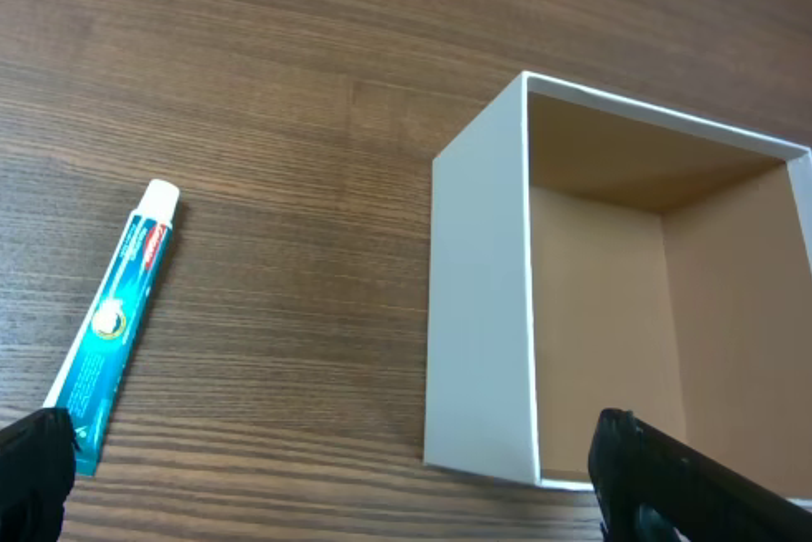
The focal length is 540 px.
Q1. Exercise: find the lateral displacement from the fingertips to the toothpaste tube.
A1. 11.7 cm to the left

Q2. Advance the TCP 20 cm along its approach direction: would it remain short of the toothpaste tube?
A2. no

